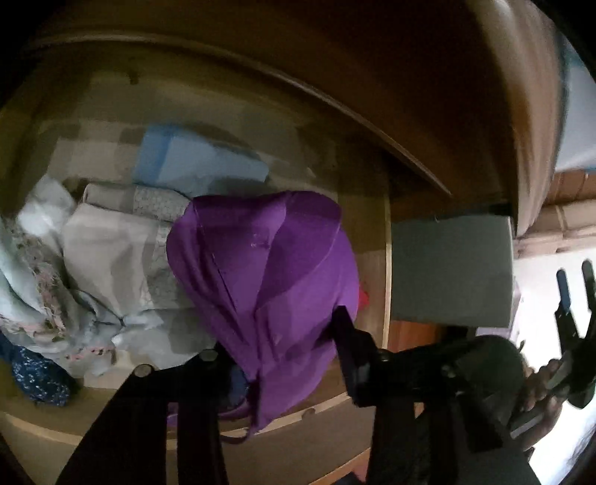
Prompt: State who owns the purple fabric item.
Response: Can't tell from the photo.

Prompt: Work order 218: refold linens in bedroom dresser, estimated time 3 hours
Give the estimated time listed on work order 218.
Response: The estimated time is 3 hours.

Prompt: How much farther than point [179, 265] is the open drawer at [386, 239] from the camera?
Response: I'd say 11.3cm.

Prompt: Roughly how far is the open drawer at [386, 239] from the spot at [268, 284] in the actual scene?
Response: About 14.2cm apart.

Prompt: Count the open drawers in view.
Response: There is one open drawer.

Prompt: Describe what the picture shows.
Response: A black gripper reaches over an open wooden drawer holding a purple fabric item and several pale, patterned and dark blue cloths, with a hand holding another black gripper at the right edge.

